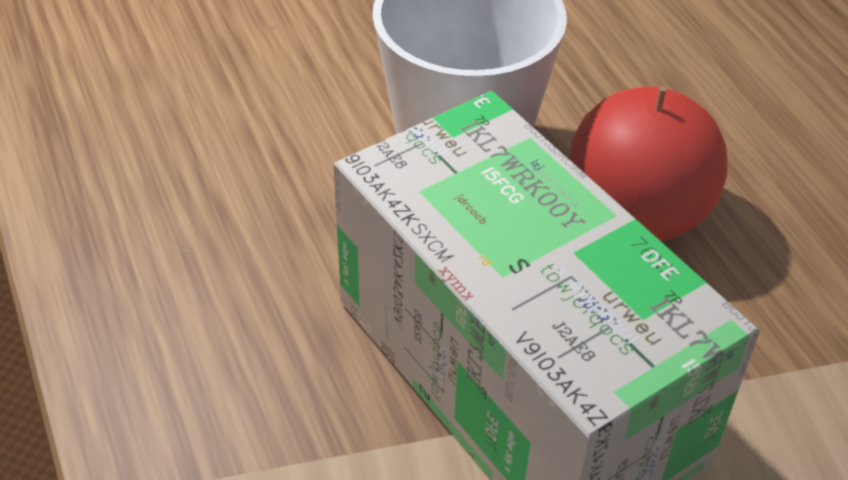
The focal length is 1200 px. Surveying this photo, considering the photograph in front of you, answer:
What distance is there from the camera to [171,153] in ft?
1.676

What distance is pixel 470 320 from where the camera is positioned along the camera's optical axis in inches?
14.25

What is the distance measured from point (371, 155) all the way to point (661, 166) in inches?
4.38

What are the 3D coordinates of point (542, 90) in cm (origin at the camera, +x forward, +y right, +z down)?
(46.4, 4.6, -5.8)

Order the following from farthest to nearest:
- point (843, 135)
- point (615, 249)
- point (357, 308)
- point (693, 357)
point (843, 135), point (357, 308), point (615, 249), point (693, 357)

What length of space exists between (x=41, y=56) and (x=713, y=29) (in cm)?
31.6

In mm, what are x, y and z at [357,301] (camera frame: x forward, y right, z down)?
(439, -24, 23)

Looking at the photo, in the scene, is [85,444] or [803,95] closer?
[85,444]

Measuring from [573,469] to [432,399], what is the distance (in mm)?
83

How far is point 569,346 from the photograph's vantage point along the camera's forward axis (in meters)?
0.350

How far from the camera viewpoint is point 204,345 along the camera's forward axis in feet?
1.450

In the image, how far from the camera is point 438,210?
38.6 centimetres

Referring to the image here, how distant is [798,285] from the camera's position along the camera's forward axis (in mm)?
467

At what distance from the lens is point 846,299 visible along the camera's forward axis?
462 mm

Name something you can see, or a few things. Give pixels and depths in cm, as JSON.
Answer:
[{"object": "box", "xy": [533, 304], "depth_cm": 36.0}]

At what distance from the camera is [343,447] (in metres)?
0.413

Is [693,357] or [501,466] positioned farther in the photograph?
[501,466]

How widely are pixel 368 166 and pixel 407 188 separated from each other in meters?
0.017
